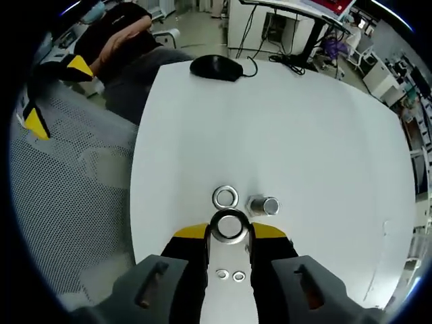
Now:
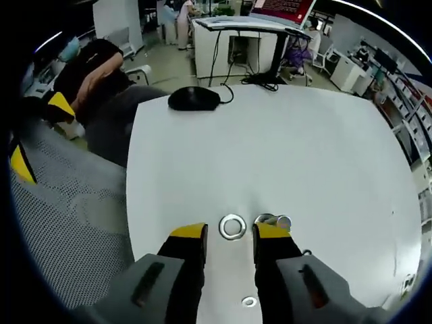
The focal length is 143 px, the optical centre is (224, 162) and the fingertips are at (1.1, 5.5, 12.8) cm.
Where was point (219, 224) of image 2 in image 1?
[213, 194]
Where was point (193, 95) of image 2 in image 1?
[216, 64]
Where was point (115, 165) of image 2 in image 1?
[128, 122]
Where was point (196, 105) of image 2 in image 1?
[217, 74]
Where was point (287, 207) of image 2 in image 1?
[282, 192]
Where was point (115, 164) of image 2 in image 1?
[128, 121]
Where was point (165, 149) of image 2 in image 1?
[180, 112]
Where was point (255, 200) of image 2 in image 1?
[254, 180]
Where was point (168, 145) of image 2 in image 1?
[184, 109]
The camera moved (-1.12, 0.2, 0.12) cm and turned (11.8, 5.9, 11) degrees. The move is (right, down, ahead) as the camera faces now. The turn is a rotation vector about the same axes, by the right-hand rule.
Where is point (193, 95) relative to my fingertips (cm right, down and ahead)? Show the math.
In image 1: (216, 64)
Lens distortion: too large to triangulate
Depth ≈ 26.1 cm
Right of the camera ≈ -6.4 cm
Down from the camera ≈ -13.5 cm
From the fingertips = (right, down, depth) − fingertips = (-6.4, -13.5, 26.1) − (1.1, 5.5, 12.8) = (-7.5, -19.0, 13.3) cm
Is that point where the fingertips would close? no
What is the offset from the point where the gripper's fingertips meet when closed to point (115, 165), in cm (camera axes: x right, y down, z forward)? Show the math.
In image 1: (128, 122)
Lens distortion: too large to triangulate
Depth ≈ 19.8 cm
Right of the camera ≈ -19.5 cm
Down from the camera ≈ 0.6 cm
From the fingertips = (right, down, depth) − fingertips = (-19.5, 0.6, 19.8) − (1.1, 5.5, 12.8) = (-20.6, -4.9, 7.0) cm
Is that point where the fingertips would close? no
